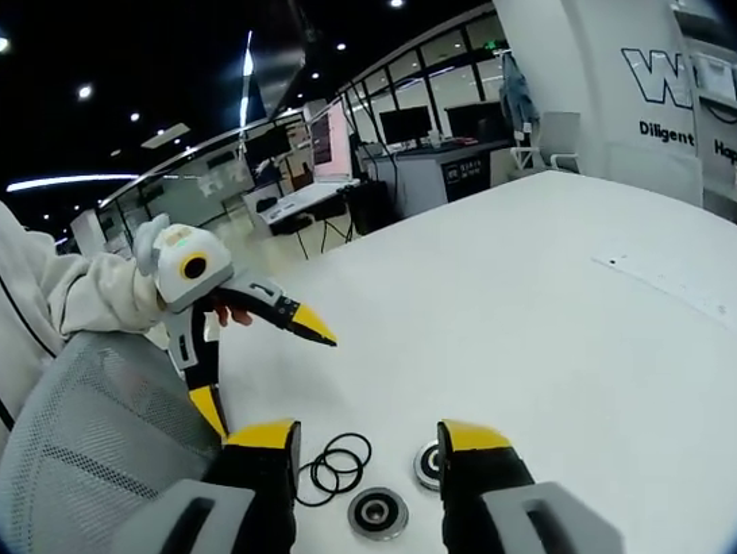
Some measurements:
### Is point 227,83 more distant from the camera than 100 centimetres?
yes

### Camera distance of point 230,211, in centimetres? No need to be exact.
roughly 459 centimetres

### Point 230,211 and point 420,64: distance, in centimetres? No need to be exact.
roughly 394 centimetres

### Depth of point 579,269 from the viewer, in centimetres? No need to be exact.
roughly 35 centimetres

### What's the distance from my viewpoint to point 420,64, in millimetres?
roughly 3177 millimetres

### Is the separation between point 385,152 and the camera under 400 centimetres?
yes

